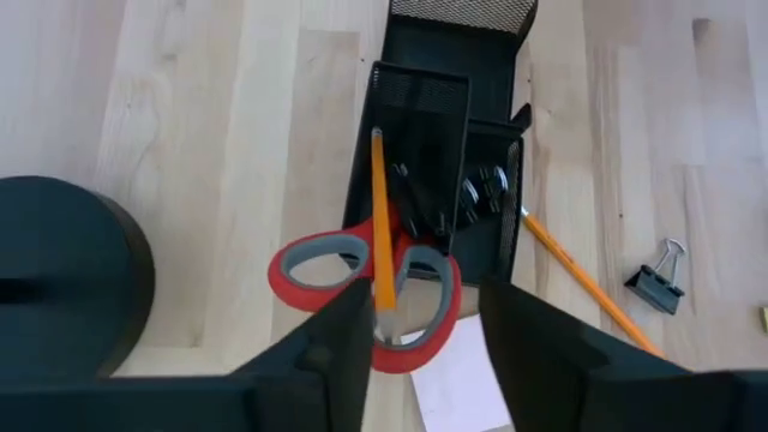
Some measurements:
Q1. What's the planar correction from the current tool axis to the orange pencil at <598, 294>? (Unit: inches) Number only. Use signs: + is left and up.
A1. [-5.5, -3.5]

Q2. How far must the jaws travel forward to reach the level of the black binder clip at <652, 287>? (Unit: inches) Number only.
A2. 5.7

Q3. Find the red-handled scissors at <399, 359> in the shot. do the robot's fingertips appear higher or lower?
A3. higher

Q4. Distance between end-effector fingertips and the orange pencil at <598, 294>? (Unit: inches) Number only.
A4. 8.7

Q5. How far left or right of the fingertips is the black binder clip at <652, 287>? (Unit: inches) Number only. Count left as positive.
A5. -7.0

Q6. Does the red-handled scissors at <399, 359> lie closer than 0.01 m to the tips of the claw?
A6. nope

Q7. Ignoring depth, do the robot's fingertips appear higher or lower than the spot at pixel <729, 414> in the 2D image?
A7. higher

